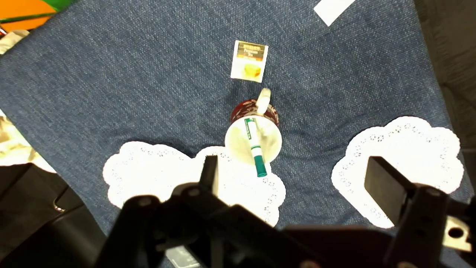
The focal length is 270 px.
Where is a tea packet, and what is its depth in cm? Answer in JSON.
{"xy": [249, 61], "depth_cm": 47.6}
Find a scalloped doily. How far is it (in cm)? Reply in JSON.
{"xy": [256, 187], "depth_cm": 58.6}
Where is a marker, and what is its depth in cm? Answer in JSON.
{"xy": [256, 145], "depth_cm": 46.8}
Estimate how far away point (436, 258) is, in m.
0.072
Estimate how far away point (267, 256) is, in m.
0.073
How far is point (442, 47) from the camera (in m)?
1.192
